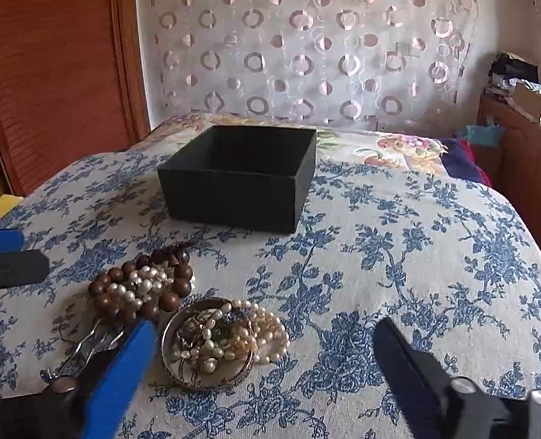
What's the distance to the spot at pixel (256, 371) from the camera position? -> 16.5 cm
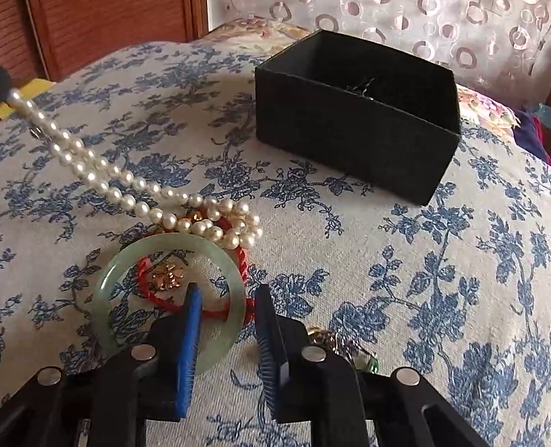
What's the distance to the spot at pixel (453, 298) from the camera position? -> 14.6 cm
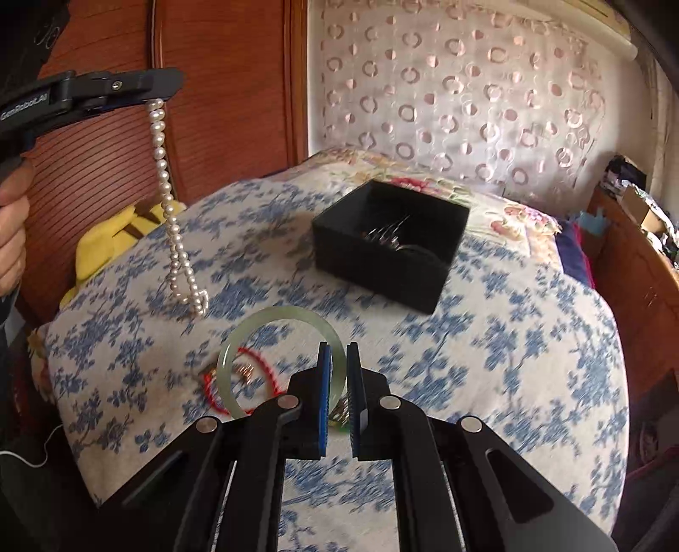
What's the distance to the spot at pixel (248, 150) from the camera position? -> 103.2 cm
